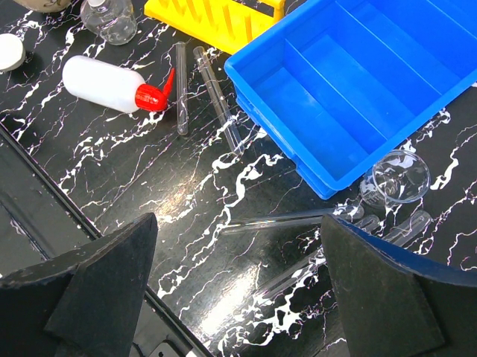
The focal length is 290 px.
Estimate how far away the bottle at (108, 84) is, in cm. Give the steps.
Physical size ≈ 15.0 cm
Endpoints: (63, 78), (169, 93)
Apparent size = √((169 - 63)² + (93 - 78)²) = 107 px
Depth = focal length × physical size / apparent size = 290 × 15.0 / 107 = 40.7 cm
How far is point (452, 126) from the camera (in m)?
0.379
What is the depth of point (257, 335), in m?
0.348
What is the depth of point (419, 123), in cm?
29.8
